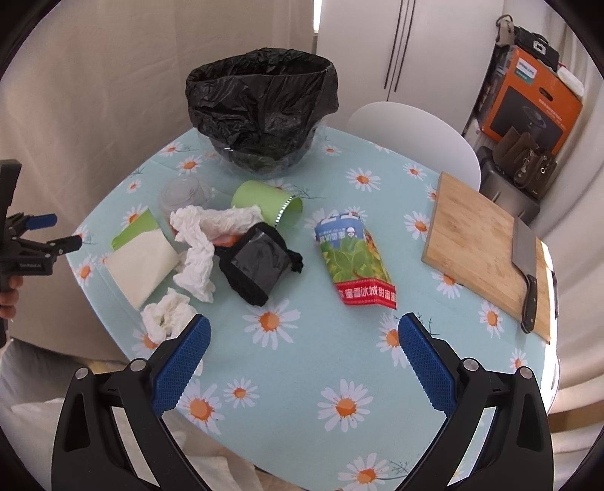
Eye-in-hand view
the snack wrapper real width (centimetres): 6.5
dist the snack wrapper at [355, 264] to the black-lined bin at [261, 110] (centimetres): 22.1
